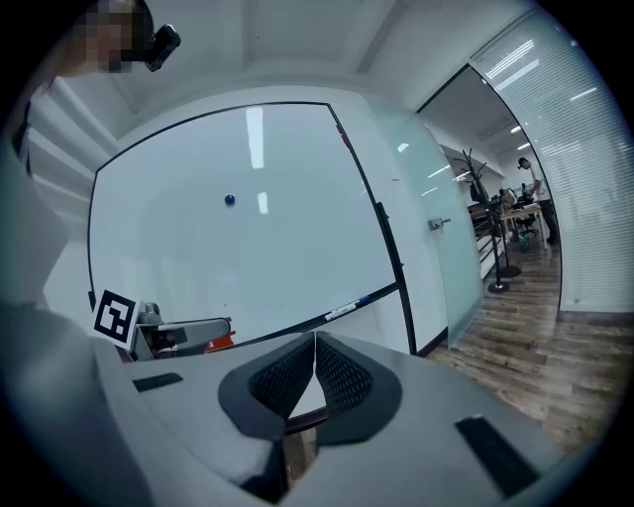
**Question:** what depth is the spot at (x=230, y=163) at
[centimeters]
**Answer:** That's 41 centimeters.

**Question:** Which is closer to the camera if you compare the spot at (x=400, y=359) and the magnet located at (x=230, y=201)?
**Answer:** The spot at (x=400, y=359) is closer to the camera.

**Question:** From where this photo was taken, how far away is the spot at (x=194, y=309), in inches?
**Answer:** Looks like 14 inches.

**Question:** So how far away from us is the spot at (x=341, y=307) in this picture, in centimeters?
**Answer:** The spot at (x=341, y=307) sits about 45 centimeters away.

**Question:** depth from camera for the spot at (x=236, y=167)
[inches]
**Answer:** Depth: 16 inches.

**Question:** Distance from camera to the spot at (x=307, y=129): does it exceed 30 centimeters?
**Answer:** Yep

